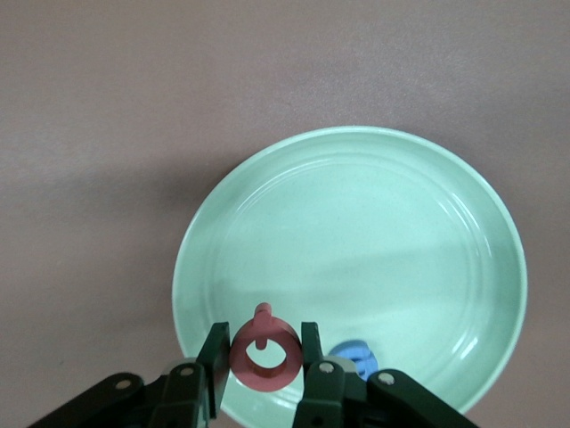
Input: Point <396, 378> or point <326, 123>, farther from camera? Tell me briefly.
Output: Probably point <326, 123>.
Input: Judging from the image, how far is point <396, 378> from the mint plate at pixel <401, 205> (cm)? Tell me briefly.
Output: About 11.6 centimeters apart.
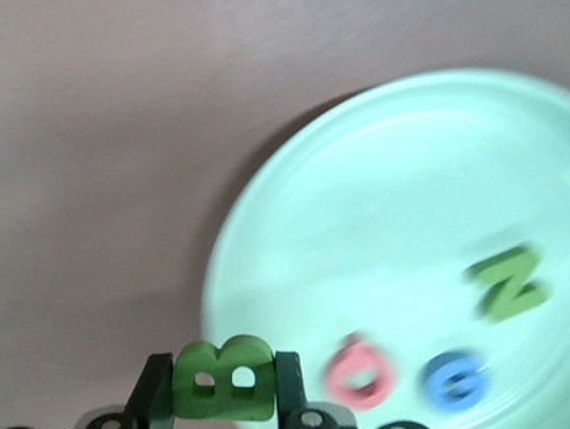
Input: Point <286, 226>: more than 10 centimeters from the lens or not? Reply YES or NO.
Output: YES
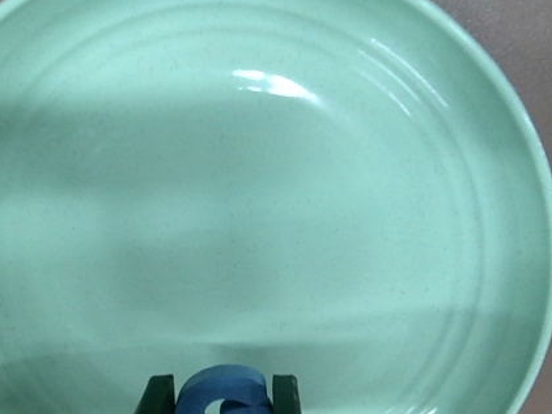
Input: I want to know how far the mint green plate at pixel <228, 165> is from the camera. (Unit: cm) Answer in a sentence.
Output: That's 16.0 centimeters.
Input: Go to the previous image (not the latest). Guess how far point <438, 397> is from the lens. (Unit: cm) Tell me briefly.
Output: Somewhere near 25.5 centimeters.
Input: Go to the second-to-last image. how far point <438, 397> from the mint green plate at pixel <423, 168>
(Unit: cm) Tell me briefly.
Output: Straight line: 11.5 centimeters.
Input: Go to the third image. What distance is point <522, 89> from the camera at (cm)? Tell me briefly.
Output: Roughly 16.0 centimeters from the viewpoint.
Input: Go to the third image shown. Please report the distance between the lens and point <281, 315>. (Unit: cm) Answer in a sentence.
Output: The camera is 17.3 centimeters from point <281, 315>.
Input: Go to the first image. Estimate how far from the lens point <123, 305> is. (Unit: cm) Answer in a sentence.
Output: It's about 22.2 centimeters away.
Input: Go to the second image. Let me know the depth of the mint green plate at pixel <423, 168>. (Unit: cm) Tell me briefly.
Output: Somewhere near 22.6 centimeters.
